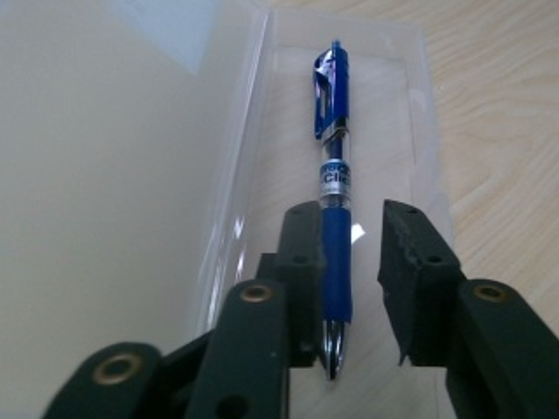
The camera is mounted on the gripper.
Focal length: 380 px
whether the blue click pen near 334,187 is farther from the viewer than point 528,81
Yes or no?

No.

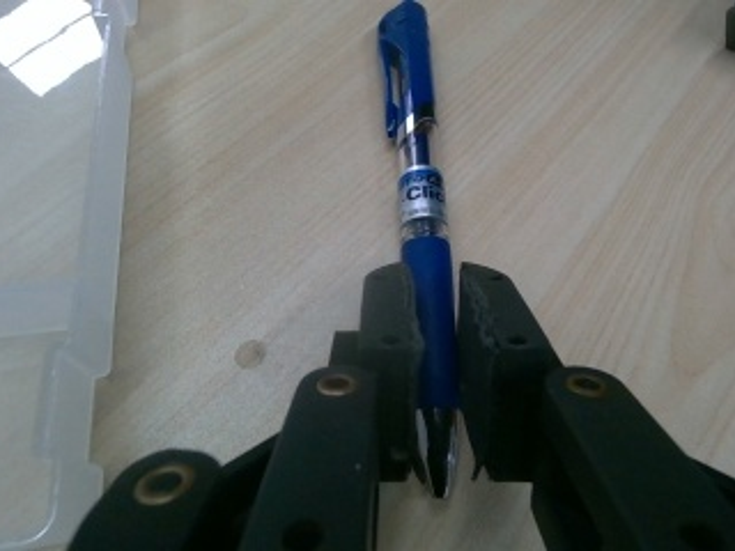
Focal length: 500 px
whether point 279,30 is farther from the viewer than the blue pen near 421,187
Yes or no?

Yes.

